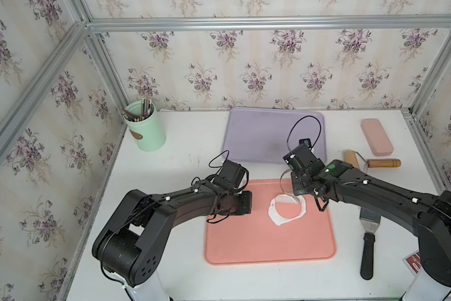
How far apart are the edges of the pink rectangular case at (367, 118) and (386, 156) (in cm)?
17.3
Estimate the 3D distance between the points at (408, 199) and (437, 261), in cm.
10.1
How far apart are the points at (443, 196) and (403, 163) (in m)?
0.596
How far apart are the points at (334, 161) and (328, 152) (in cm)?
43.9
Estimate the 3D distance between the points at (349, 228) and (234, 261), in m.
0.354
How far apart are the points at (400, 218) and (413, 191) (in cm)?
5.3
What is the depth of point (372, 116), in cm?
122.9
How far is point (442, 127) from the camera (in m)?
1.116
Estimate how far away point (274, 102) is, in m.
1.246
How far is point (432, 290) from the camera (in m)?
0.555
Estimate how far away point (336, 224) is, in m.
0.917
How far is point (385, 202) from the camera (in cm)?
53.2
